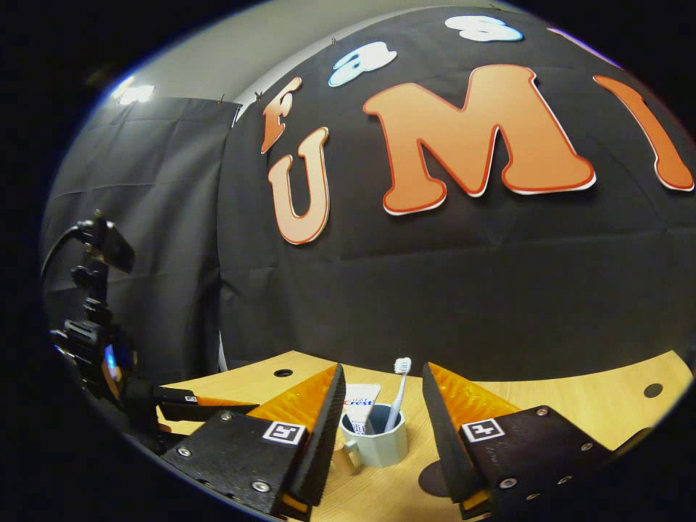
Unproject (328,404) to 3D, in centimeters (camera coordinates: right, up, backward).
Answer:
(-1.2, -7.8, -9.4)

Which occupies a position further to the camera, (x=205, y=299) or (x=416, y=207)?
(x=205, y=299)

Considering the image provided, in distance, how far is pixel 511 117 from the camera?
0.700 ft

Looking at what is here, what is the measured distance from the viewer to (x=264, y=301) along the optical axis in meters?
0.72

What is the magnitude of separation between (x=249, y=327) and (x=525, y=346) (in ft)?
2.63

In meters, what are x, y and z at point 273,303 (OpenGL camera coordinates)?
(-0.241, -0.150, -0.714)

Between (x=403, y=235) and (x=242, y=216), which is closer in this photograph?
(x=403, y=235)

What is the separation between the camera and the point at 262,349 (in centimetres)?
73.6

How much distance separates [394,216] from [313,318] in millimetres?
373

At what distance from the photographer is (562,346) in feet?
0.69

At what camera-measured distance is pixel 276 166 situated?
647 mm

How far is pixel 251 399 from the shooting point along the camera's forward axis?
378 mm

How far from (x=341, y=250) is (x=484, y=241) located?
0.28m

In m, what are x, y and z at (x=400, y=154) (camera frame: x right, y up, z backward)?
(0.083, 0.207, -0.353)

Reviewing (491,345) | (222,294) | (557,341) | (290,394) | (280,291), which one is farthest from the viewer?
(222,294)

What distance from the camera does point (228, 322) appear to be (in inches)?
30.52

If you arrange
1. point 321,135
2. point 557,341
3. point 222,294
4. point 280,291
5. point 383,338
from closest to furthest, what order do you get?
point 557,341, point 383,338, point 321,135, point 280,291, point 222,294

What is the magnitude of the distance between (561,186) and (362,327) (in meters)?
0.47

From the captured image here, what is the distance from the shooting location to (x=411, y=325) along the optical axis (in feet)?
1.30

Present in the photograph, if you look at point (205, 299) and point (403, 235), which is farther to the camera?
point (205, 299)

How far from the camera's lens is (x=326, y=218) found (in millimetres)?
498

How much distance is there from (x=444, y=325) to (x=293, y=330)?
478 millimetres

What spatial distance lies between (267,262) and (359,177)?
0.45 m
